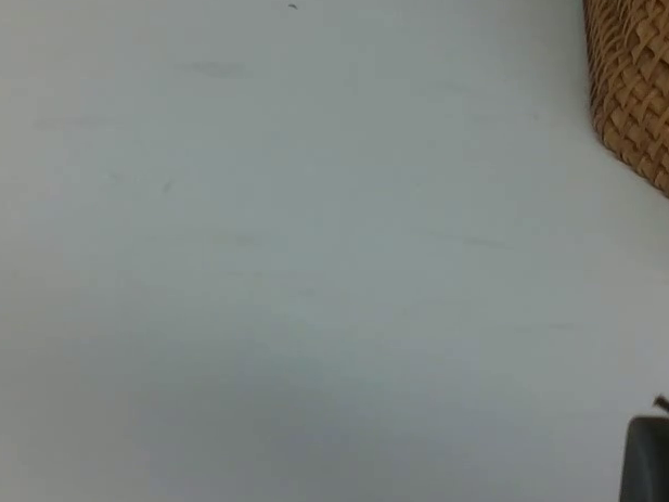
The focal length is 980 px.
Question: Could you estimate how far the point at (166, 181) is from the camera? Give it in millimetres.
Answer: That's 286 mm.

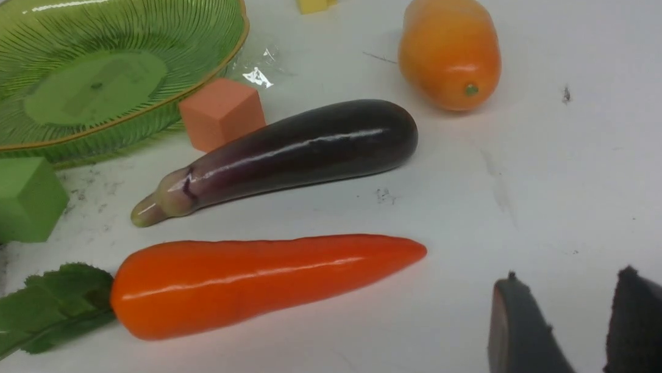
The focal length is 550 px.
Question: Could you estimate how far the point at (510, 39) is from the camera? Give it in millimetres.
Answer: That's 431 mm.

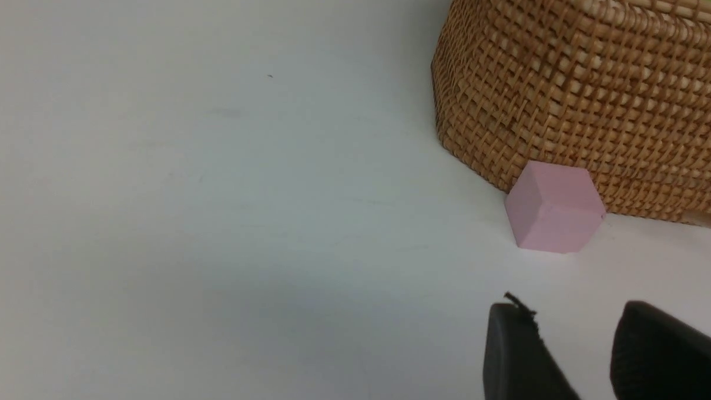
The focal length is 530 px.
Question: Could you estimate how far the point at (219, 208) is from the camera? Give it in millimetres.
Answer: That's 265 mm.

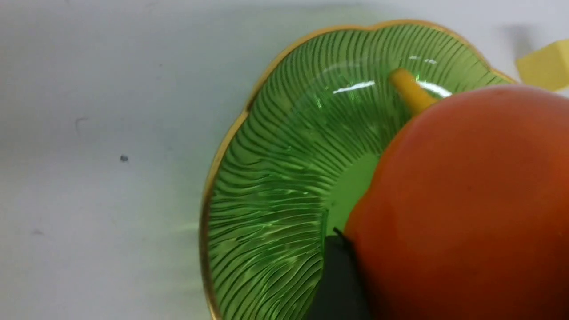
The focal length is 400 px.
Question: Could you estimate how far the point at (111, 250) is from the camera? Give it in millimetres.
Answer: That's 175 mm.

